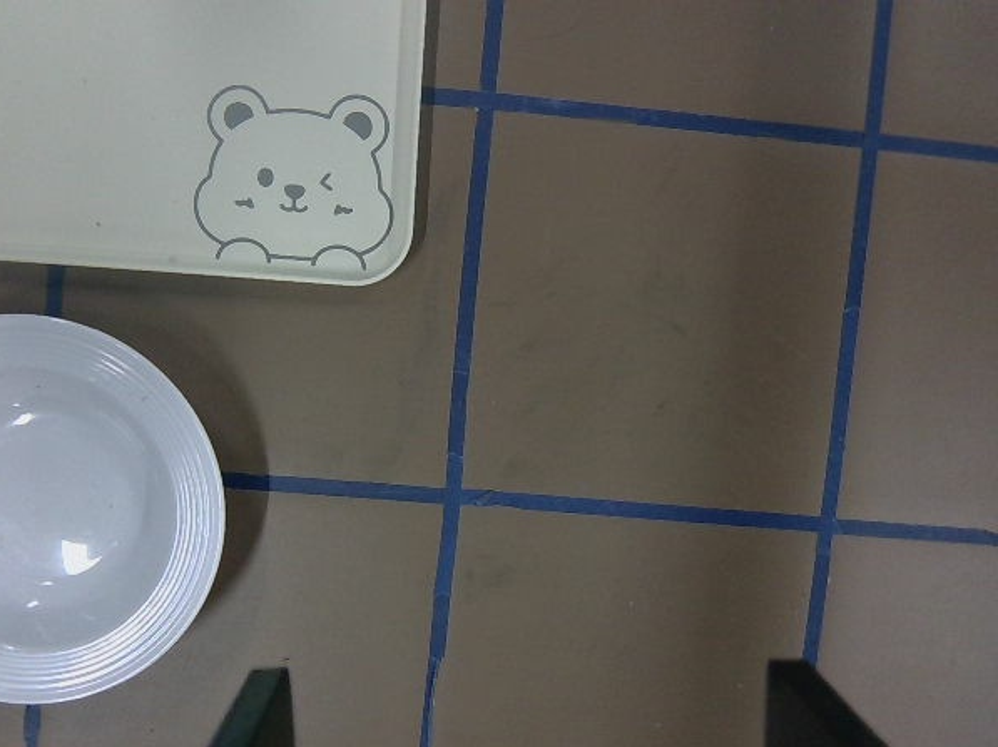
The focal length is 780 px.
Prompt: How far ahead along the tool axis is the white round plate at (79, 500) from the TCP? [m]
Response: 0.301 metres

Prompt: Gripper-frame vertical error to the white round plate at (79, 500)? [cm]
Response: 3.5 centimetres down

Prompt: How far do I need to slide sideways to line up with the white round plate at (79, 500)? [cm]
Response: 24.4 centimetres to the left

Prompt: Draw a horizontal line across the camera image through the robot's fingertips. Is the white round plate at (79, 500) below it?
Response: no

